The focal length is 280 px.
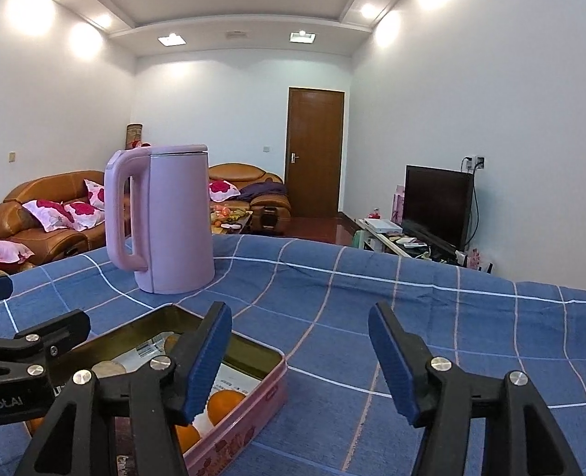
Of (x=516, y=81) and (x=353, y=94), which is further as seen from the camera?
(x=353, y=94)

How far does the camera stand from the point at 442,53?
156.8 centimetres

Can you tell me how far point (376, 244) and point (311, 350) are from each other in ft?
6.200

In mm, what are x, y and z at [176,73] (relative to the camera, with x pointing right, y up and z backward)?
(-1875, 2618, -3684)

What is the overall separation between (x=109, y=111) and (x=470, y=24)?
14.255ft

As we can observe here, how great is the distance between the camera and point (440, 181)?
157.4 cm

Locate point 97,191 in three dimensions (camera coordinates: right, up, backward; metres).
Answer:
(-2.085, 0.486, -2.476)

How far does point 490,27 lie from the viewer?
3.308ft

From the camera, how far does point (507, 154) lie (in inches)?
44.37

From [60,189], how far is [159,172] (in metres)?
2.721

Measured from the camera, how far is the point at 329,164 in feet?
14.185

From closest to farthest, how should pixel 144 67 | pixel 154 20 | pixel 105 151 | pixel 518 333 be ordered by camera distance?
pixel 518 333 → pixel 154 20 → pixel 105 151 → pixel 144 67

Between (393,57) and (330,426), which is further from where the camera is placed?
(393,57)

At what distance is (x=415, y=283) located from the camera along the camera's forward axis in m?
0.350

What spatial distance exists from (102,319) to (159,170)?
8.33 inches

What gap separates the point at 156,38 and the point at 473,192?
4.353 metres

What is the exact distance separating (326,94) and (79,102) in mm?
3604

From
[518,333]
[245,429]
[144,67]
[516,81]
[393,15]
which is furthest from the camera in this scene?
[144,67]

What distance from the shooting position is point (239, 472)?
0.142 meters

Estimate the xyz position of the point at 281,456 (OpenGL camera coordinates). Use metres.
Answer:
(-0.009, -0.156, -0.158)

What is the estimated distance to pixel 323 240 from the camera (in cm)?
338.0

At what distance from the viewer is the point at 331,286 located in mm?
384

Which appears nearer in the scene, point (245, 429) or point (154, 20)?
point (245, 429)
